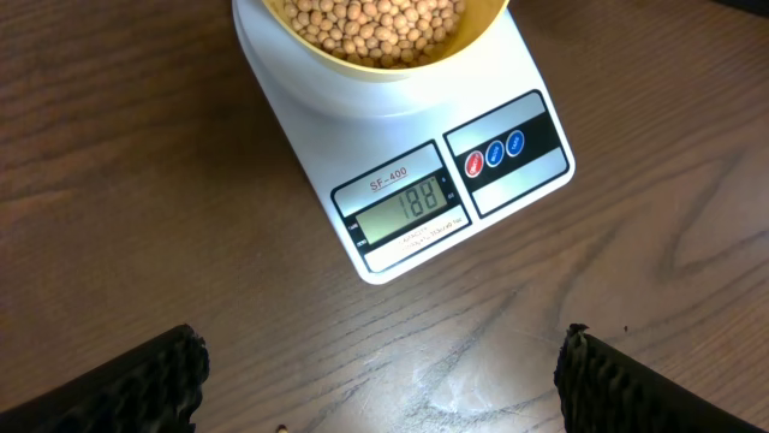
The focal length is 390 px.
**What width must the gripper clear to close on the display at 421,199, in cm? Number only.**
1.9

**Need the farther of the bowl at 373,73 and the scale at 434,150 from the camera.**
scale

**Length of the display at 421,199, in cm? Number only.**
5.2

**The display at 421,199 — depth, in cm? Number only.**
22.7

